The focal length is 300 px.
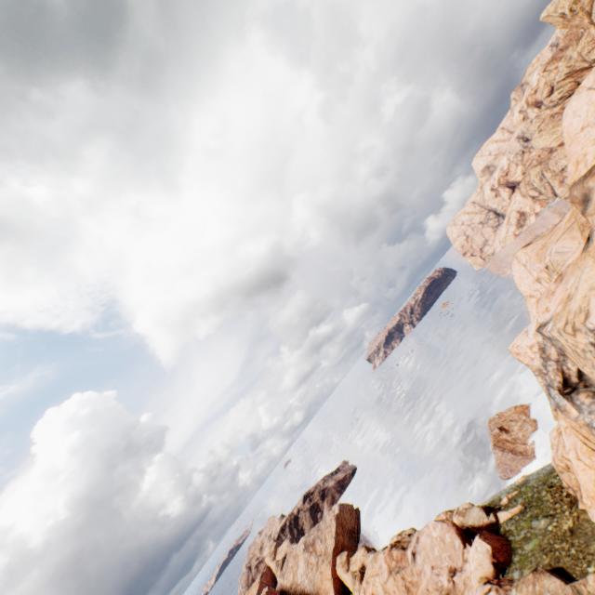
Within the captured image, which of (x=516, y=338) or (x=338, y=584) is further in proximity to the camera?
(x=338, y=584)

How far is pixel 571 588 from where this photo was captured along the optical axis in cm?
2230

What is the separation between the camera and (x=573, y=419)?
16641 millimetres

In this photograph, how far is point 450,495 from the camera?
53438 millimetres

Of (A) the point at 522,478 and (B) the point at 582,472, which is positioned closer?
(B) the point at 582,472

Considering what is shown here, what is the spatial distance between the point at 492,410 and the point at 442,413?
20348 mm

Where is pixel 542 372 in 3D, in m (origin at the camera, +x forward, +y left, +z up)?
(18.61, -15.32, -4.68)

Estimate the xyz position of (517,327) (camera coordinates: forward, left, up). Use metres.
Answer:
(75.94, -56.12, -7.71)

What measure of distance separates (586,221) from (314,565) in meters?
83.8

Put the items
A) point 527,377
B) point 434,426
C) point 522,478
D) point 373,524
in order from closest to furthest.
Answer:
1. point 522,478
2. point 527,377
3. point 373,524
4. point 434,426

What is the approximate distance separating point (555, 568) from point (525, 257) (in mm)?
35198

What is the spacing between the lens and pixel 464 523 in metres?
40.8

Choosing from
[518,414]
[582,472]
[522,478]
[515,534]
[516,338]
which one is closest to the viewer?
[516,338]

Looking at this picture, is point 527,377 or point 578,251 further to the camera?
point 527,377

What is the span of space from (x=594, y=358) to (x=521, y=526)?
32700 millimetres

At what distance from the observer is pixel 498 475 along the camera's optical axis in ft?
153

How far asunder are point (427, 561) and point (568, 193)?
4324 cm

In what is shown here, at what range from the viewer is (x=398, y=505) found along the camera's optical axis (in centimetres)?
6656

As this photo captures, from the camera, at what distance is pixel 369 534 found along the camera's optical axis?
6881cm

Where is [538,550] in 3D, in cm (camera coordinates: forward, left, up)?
(2869, -2326, -2443)

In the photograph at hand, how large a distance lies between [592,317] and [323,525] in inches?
3402

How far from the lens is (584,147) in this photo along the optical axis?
30.1 meters

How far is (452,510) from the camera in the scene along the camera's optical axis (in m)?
44.1
